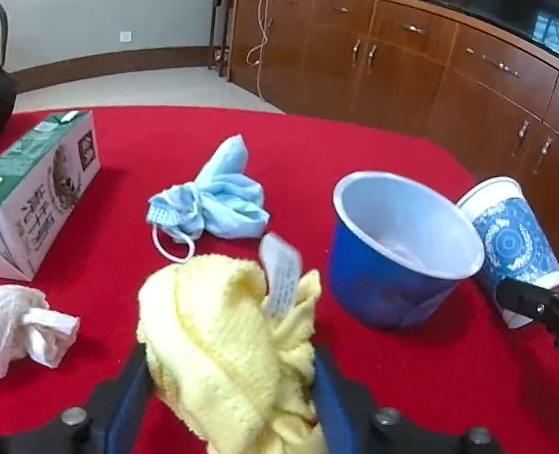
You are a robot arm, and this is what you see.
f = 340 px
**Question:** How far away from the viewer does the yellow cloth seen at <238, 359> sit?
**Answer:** 3.4 in

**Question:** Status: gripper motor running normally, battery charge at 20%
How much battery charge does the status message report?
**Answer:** The battery charge is reported as 20%.

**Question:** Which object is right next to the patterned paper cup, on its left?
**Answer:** The blue bowl with a white inside

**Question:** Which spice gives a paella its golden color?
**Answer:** Saffron

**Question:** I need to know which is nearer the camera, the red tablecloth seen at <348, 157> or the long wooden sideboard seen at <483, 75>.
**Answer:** the red tablecloth

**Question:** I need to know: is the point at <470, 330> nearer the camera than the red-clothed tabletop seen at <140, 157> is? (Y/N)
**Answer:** Y

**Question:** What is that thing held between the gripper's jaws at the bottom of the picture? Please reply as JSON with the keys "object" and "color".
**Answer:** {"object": "crumpled cloth", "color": "yellow"}

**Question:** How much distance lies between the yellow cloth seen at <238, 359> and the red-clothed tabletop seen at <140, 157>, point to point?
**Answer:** 8.9 in

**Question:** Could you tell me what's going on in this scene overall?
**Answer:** A robot gripper is over a table covered in red, with a crumpled yellow cloth between its jaws. Around it are a crumpled light blue item, a blue bowl, a tilted paper cup, a carton and a crumpled white tissue-like item. A long wooden cabinet stands along the back of the room.

